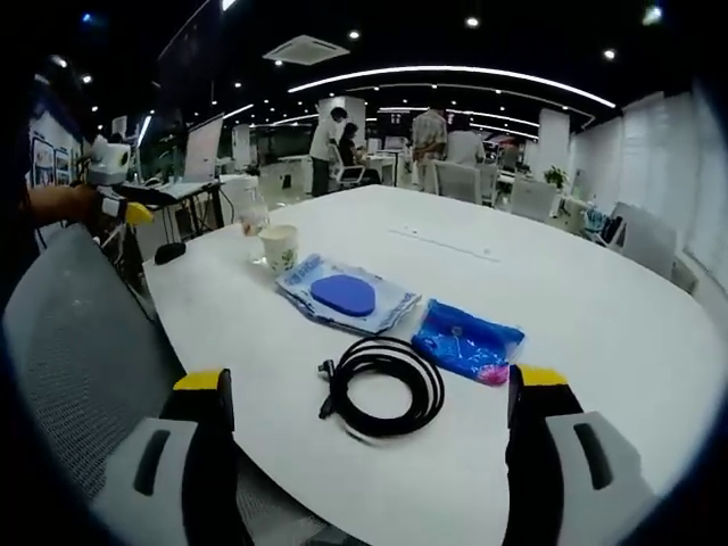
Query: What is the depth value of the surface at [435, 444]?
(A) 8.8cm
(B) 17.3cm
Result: B
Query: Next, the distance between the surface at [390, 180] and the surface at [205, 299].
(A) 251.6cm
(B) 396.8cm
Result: B
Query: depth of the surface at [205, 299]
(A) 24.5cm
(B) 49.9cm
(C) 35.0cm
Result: C
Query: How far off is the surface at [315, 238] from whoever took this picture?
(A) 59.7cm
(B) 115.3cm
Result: A
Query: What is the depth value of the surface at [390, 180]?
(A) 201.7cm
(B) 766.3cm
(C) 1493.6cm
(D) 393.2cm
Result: D
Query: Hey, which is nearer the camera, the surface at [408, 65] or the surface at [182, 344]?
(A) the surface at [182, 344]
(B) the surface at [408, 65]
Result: A
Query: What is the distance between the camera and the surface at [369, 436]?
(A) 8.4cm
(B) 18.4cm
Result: B
